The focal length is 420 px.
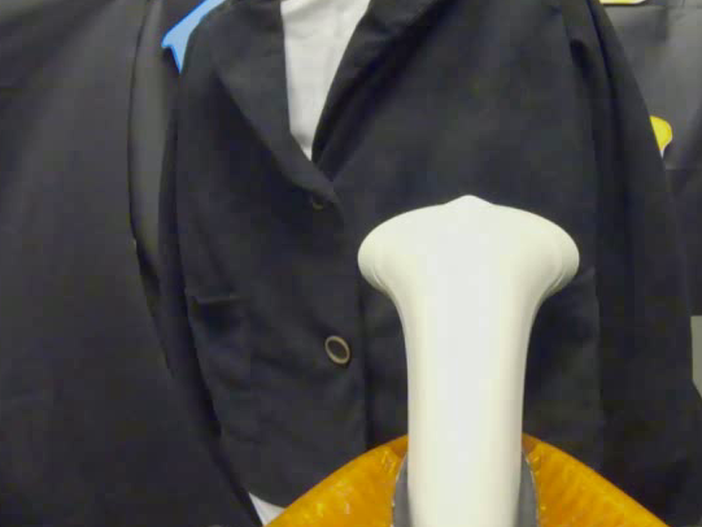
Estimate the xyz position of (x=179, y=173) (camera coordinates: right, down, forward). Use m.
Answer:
(-0.175, -0.098, 0.380)

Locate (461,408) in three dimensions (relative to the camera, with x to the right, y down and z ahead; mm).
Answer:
(29, 46, 107)

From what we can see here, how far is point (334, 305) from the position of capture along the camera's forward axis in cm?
30.5

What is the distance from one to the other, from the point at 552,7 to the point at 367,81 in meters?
0.166

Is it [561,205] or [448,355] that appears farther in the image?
[561,205]

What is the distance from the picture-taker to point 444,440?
104 mm

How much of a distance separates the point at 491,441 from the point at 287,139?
287 mm

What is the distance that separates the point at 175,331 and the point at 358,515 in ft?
1.227

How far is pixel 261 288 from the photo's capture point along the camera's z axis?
330mm

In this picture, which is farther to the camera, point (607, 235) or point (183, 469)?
point (183, 469)

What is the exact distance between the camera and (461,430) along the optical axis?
104 millimetres

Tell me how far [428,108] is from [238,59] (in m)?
0.194

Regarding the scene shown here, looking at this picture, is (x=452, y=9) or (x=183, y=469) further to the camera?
(x=183, y=469)

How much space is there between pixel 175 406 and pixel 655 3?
1486mm

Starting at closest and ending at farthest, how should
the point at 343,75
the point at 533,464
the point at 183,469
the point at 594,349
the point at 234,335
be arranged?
the point at 533,464
the point at 594,349
the point at 343,75
the point at 234,335
the point at 183,469

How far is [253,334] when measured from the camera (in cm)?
33.4

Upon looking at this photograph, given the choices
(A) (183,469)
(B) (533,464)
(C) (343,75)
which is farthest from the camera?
(A) (183,469)

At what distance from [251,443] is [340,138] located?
307mm

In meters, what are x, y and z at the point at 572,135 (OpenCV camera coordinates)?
(0.148, -0.105, 0.247)

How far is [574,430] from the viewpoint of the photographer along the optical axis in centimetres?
24.7

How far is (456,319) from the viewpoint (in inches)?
4.71

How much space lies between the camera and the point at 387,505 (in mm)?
92

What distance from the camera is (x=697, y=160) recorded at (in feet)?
1.747
